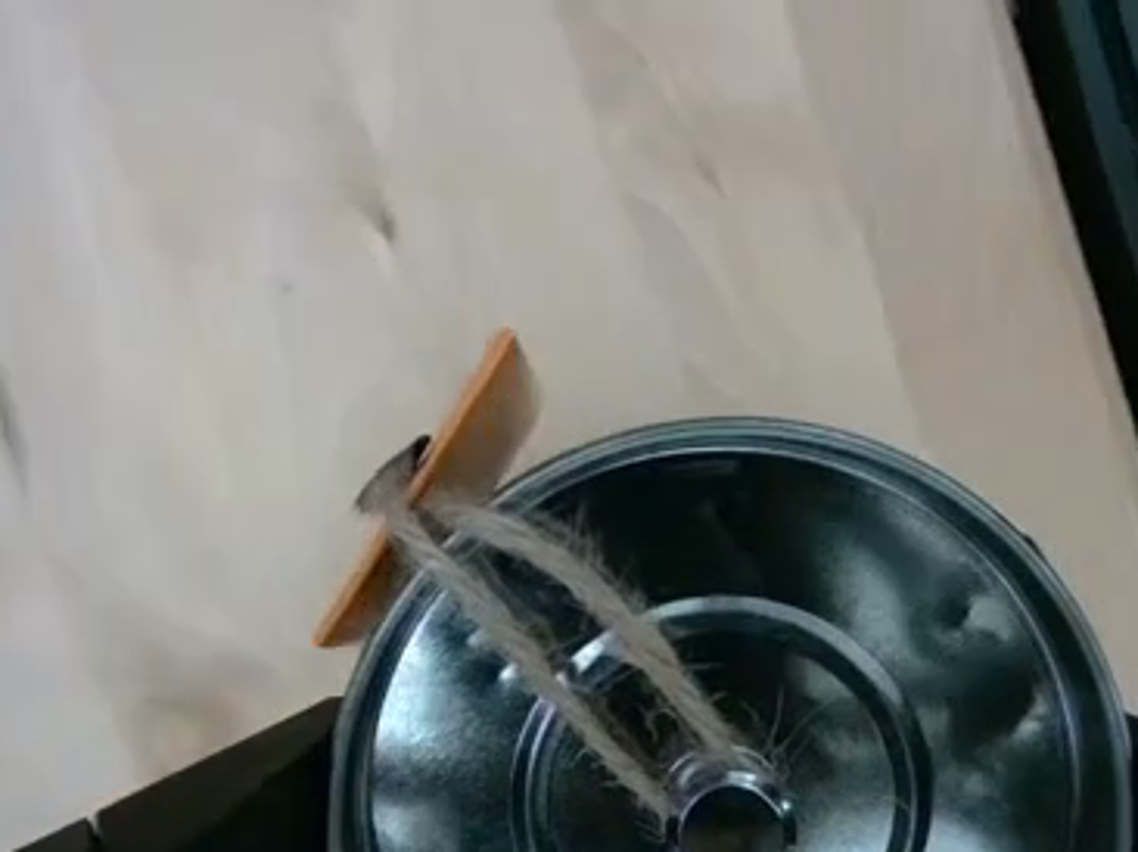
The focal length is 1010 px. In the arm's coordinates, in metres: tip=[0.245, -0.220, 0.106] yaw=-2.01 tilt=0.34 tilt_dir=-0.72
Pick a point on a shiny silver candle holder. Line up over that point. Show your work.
Shiny silver candle holder: pixel (738, 775)
Going straight down, the gripper lands at: (711, 746)
Gap right in the picture ≈ -0.002 m
Gap up in the picture ≈ 0.001 m
Picture right, in the arm's axes = (cos(yaw), sin(yaw)) = (cos(-2.01), sin(-2.01)) = (-0.425, -0.905)
Picture up, in the arm's axes = (-sin(yaw), cos(yaw)) = (0.905, -0.425)
Move = gap right × picture right + gap up × picture up = -0.002 × (-0.425, -0.905) + 0.001 × (0.905, -0.425) = (0.002, 0.001) m
New position = tip + move = (0.245, -0.220) + (0.002, 0.001) = (0.247, -0.219) m
Distance to move = √(0.002² + 0.001²) = 0.002 m
Lined up to begin with (within 0.02 m)? 0.002 < 0.02, so yes
